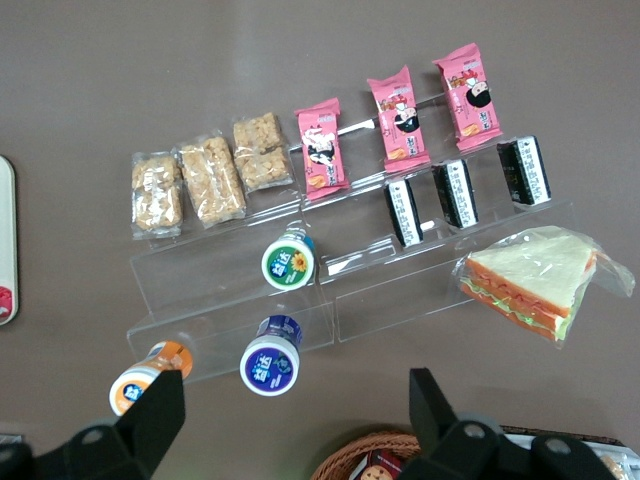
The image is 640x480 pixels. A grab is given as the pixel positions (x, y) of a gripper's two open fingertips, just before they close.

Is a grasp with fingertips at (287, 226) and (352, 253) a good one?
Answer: No

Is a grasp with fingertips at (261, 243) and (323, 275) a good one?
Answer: Yes

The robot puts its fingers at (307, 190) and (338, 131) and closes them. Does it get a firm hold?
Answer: No

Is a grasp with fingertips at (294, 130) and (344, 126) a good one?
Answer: Yes

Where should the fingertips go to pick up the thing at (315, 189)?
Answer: [[297, 157], [346, 150]]

